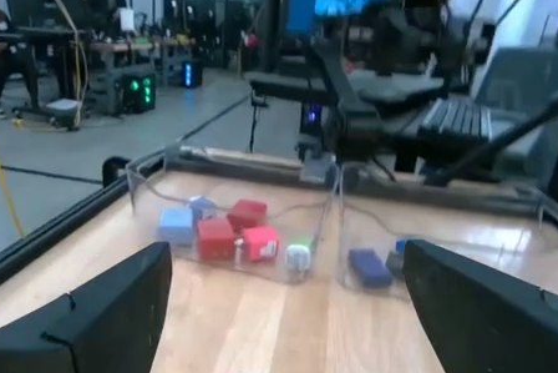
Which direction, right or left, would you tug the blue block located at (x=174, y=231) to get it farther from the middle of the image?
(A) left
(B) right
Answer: A
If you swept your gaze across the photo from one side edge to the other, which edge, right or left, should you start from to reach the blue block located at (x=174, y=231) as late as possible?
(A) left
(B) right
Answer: B
